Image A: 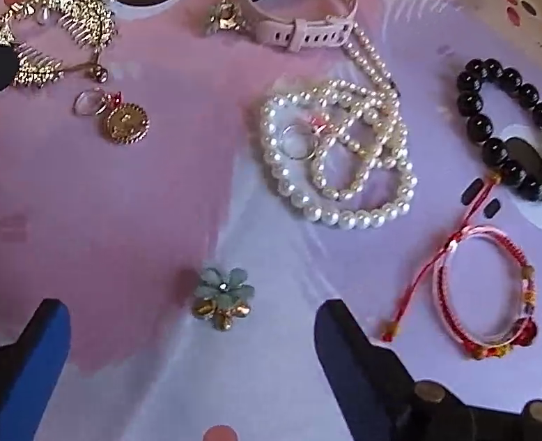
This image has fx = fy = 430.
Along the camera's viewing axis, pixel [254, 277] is 17 centimetres out.
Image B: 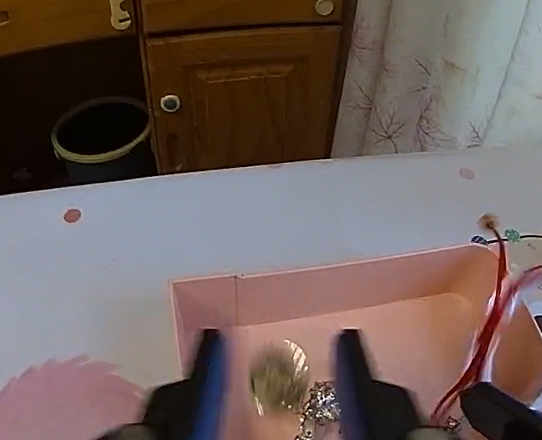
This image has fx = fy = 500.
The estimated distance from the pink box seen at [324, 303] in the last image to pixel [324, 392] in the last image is 5 centimetres.
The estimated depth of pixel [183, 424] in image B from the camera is 9 centimetres.
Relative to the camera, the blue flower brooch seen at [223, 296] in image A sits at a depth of 16 centimetres.
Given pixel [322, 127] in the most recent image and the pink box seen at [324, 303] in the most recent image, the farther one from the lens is pixel [322, 127] in the most recent image.
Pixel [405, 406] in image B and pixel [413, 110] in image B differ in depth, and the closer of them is pixel [405, 406] in image B.
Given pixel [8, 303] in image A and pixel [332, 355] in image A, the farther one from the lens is pixel [8, 303] in image A.
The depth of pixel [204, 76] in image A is 19 centimetres.
